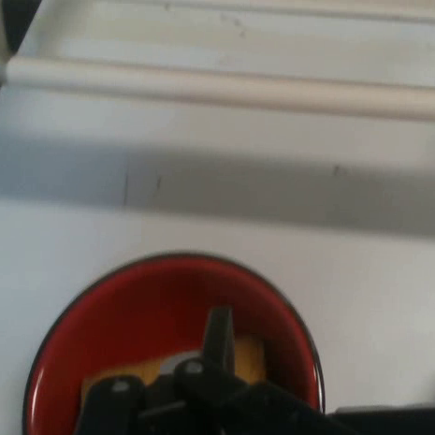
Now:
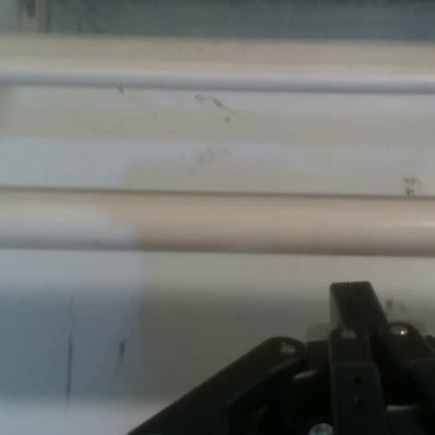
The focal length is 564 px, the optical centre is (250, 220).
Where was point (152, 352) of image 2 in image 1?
[177, 185]
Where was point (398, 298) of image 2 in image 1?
[343, 164]
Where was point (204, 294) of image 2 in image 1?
[214, 153]
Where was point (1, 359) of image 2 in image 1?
[83, 181]
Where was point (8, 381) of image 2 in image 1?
[87, 194]
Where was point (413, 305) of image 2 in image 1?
[354, 169]
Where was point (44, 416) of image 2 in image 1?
[109, 216]
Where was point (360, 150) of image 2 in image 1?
[336, 62]
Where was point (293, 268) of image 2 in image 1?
[276, 141]
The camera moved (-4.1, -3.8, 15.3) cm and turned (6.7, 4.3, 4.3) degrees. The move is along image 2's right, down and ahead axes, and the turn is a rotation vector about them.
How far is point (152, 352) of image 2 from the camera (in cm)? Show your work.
Match in image 1: (177, 185)
Lens distortion: small
With the camera's turn undone = (177, 185) rotated by (-6.7, -4.3, -4.3) degrees = (133, 258)
Shift in y = 258 - 352 = -94 px
Pixels from centre = 258 - 220 = 38 px
Depth = (focal length * move down - pixels from centre * move ahead) / shift = (564 * (-3.8) - 38 * 15.3) / (-94) = (-2143.2 - 581.4) / (-94) = -2724.6 / (-94) = 29.0 cm
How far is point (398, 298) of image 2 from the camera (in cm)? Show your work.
Match in image 1: (343, 164)
Lens distortion: small
With the camera's turn undone = (343, 164) rotated by (-6.7, -4.3, -4.3) degrees = (298, 225)
Shift in x = 298 - 398 = -100 px
Pixels from centre = 298 - 250 = 48 px
Depth = (focal length * move right - pixels from centre * move ahead) / shift = (564 * (-4.1) - 48 * 15.3) / (-100) = (-2312.4 - 734.4) / (-100) = -3046.8 / (-100) = 30.5 cm
